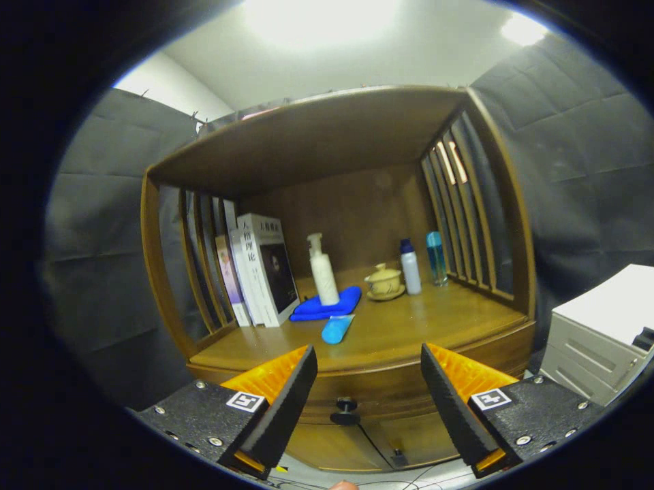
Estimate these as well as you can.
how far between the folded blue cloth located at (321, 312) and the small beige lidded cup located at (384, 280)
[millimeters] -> Just about 149mm.
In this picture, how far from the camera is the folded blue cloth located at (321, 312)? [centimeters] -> That's 43.4cm.
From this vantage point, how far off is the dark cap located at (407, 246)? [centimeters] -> Depth: 44.3cm.
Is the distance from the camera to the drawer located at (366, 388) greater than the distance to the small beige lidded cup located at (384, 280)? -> Nope.
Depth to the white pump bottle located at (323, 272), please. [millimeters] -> I'd estimate 476mm.
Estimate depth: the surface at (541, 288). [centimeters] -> Approximately 66.7cm.
